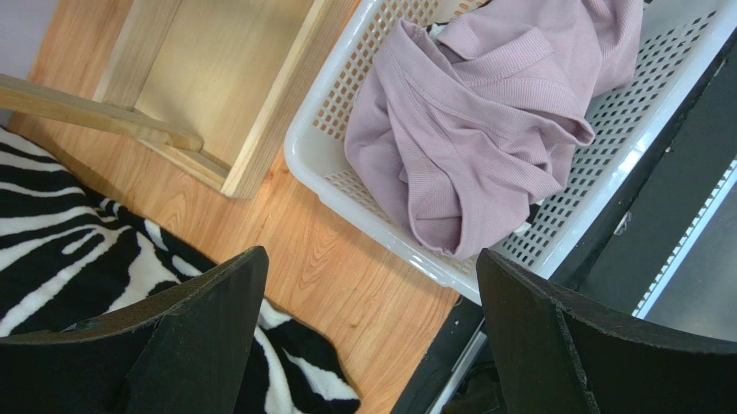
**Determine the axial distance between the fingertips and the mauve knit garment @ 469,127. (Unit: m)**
about 0.165 m

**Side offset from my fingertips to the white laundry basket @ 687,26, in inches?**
right by 10.3 in

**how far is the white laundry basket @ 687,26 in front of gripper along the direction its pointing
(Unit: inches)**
about 9.5 in

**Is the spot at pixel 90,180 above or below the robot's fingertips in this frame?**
above

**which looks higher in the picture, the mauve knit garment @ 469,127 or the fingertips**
the mauve knit garment @ 469,127

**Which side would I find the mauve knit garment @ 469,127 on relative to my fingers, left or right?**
right

